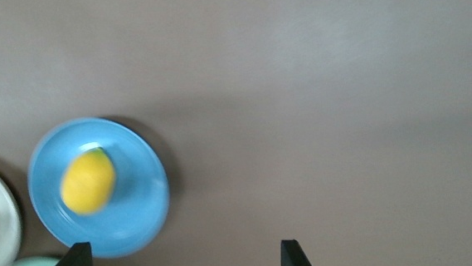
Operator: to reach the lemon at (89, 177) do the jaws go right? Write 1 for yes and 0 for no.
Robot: 0
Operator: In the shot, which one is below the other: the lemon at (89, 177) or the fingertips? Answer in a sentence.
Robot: In the shot, the fingertips are below the lemon at (89, 177).
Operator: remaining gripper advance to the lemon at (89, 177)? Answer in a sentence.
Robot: Projected onto the approach axis, the distance from the fingertips to the lemon at (89, 177) comes to 9.8 inches.
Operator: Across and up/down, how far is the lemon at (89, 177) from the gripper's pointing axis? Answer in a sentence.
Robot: To line the gripper up with the lemon at (89, 177) in its own frame, it should move 5.6 inches to the left and 1.3 inches down.
